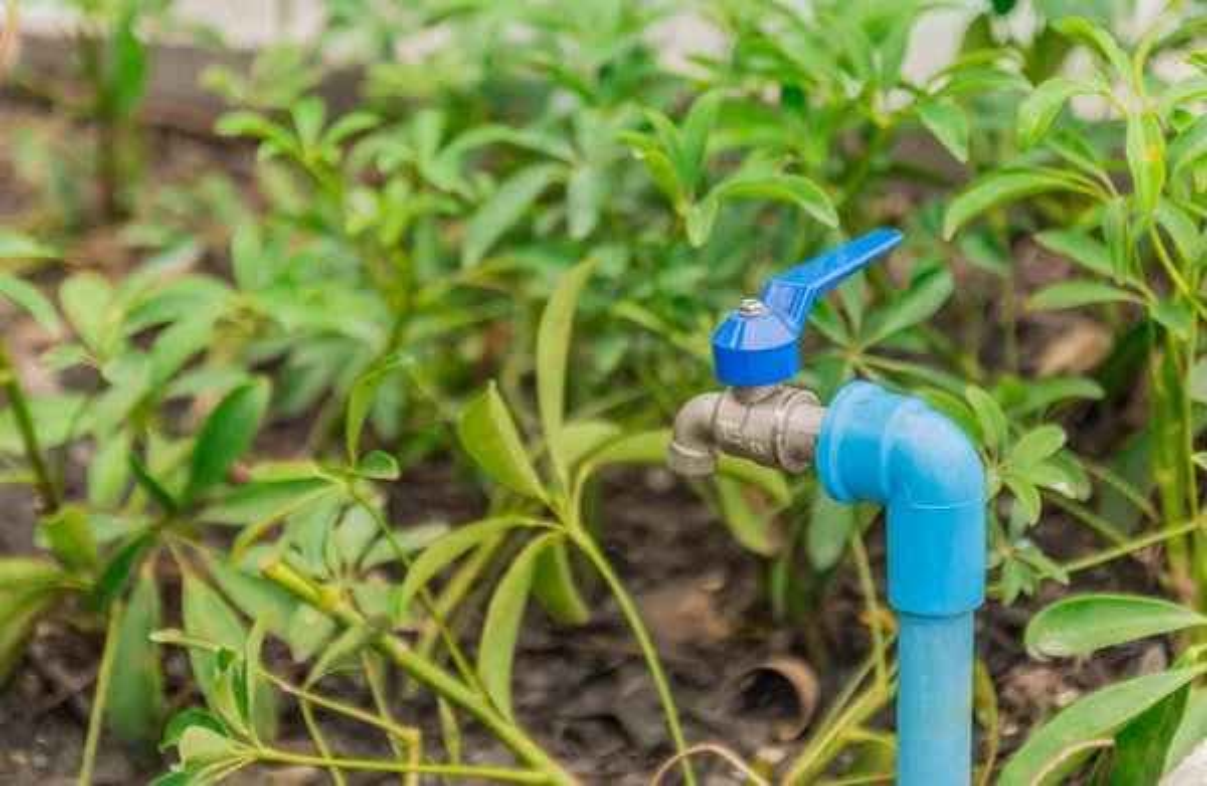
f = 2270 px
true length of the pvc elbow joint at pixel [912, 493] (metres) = 0.070
